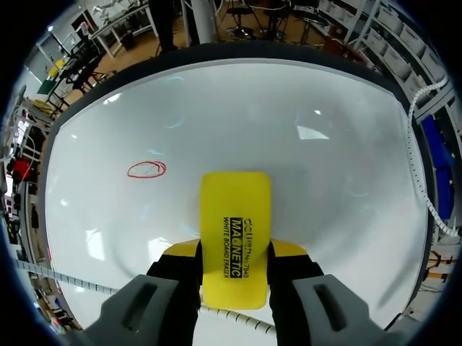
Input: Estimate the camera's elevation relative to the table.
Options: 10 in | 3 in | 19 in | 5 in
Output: 5 in
